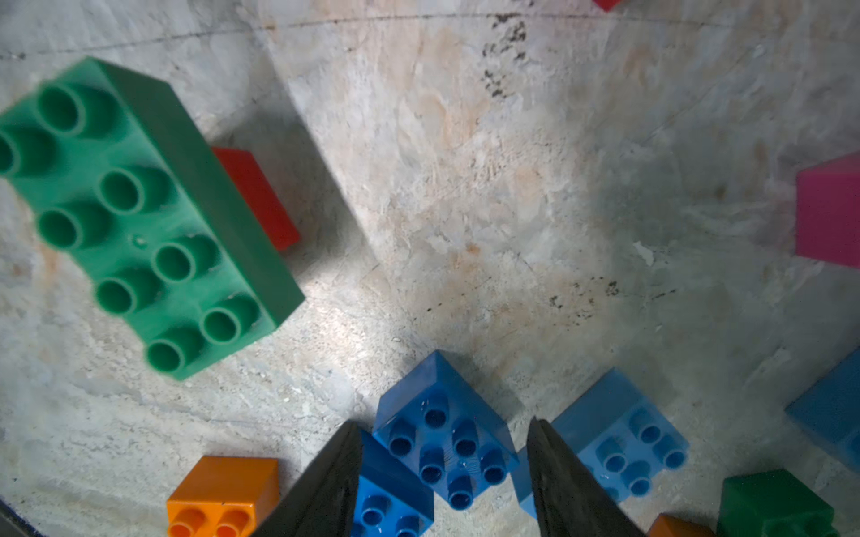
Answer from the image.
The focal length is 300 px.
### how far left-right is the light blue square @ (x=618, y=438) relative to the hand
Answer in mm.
Roughly 70 mm right for the light blue square @ (x=618, y=438).

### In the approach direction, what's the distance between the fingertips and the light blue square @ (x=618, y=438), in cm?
1.4 cm in the pointing direction.

